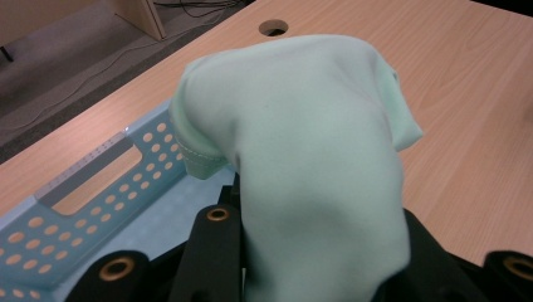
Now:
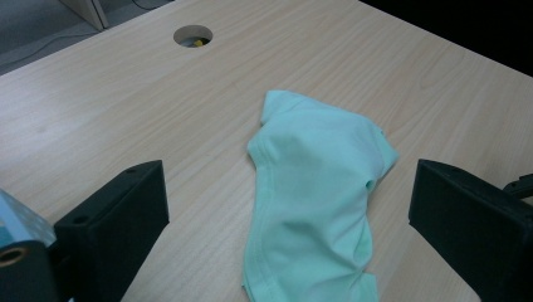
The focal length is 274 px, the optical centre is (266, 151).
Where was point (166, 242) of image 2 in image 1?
hidden
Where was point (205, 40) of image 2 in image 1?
[280, 31]
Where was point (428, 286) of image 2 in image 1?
[480, 185]
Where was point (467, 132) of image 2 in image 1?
[512, 79]
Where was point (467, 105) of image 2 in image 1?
[512, 58]
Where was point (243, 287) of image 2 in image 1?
hidden
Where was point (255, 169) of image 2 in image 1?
hidden
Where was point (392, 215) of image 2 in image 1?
[449, 141]
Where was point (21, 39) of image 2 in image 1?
[99, 56]
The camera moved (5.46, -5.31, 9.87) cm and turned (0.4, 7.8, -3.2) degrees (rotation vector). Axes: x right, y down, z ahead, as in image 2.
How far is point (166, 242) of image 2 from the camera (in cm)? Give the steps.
Match in image 1: hidden, so can't triangulate
Depth by eye ≈ 20.3 cm
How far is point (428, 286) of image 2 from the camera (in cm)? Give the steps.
Match in image 1: (480, 185)
Lens distortion: small
Corrected for the turn = (480, 185) rotated by (-0.4, -7.8, 3.2) degrees = (424, 194)
Parallax in y = 194 − 286 = -92 px
Pixels from centre = 194 − 151 = 43 px
Depth = (focal length × move down − pixels from centre × move ahead) / parallax = (274 × (-5.31) − 43 × 9.87) / (-92) = (-1454.94 − 424.41) / (-92) = -1879.35 / (-92) = 20.4 cm
